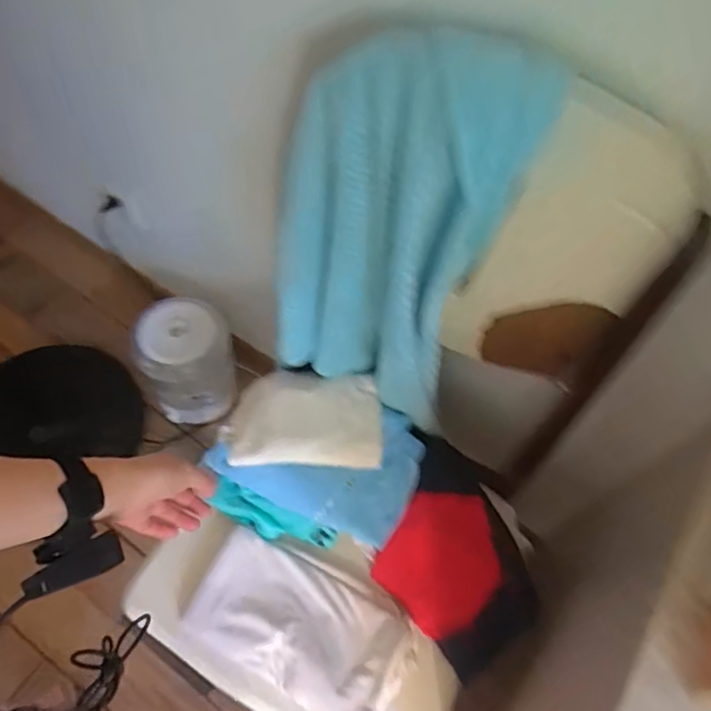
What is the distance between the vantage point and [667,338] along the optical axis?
80.4cm

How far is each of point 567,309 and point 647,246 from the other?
10.7cm

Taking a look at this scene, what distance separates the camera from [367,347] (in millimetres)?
774

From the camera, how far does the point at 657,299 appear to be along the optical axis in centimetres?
54.3

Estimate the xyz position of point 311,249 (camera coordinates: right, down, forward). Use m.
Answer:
(-0.051, -0.122, 0.688)

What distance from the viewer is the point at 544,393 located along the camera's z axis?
0.875 m

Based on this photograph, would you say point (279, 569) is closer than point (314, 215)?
No

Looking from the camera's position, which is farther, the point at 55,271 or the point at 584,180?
the point at 55,271

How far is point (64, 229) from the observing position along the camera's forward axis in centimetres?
160.9

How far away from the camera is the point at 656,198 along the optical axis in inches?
19.11

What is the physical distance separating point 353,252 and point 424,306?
3.99 inches

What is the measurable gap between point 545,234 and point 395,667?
52.9 centimetres

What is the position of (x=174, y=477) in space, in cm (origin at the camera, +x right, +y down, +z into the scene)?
(-17.1, 11.6, 56.4)

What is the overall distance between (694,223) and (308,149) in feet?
1.165

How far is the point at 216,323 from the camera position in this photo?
1.213 metres

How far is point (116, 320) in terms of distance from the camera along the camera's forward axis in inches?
56.90

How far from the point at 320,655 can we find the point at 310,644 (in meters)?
0.017

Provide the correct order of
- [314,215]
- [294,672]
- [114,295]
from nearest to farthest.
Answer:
[314,215] < [294,672] < [114,295]

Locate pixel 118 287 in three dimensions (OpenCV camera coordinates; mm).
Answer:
(-590, -168, 1485)

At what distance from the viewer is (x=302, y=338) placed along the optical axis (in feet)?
2.534

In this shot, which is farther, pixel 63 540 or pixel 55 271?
pixel 55 271

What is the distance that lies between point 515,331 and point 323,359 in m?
0.256

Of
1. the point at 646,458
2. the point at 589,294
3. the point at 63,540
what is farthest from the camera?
the point at 646,458
